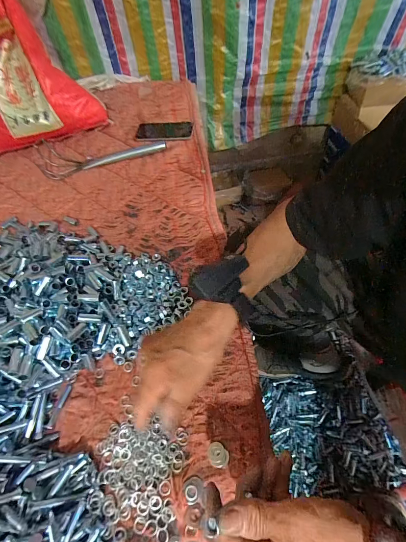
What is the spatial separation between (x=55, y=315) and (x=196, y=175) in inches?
16.85

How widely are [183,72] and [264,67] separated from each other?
0.867 ft

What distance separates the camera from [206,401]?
392 millimetres

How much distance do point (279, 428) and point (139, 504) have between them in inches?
19.42

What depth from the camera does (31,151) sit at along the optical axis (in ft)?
2.266

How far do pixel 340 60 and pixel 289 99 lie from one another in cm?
18.6

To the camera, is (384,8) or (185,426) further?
(384,8)

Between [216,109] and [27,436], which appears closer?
[27,436]

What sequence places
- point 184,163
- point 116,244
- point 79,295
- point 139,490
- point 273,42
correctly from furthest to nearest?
1. point 273,42
2. point 184,163
3. point 116,244
4. point 79,295
5. point 139,490

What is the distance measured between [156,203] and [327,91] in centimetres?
84.2

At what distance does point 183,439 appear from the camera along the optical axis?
1.198 ft

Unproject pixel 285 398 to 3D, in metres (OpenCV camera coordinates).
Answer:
(0.217, 0.337, 0.757)

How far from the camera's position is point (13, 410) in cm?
37.2

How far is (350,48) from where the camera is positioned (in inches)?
35.79

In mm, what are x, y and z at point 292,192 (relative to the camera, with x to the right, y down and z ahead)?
(395, -350, 1275)

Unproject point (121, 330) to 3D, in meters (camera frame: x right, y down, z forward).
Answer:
(-0.124, 0.090, 0.436)

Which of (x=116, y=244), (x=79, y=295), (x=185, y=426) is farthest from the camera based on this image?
(x=116, y=244)

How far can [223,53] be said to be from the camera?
81.9cm

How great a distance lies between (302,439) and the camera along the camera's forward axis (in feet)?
2.299

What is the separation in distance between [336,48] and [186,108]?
565mm

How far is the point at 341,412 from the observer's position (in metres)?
0.696

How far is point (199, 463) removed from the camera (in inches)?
13.79

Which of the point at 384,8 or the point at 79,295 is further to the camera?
the point at 384,8
